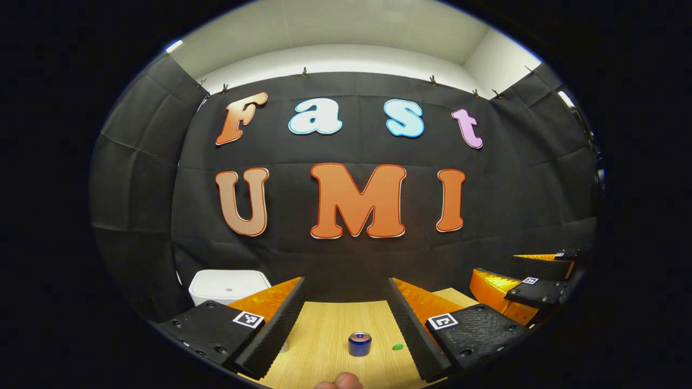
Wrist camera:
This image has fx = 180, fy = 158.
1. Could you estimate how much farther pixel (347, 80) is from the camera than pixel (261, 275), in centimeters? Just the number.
19.8
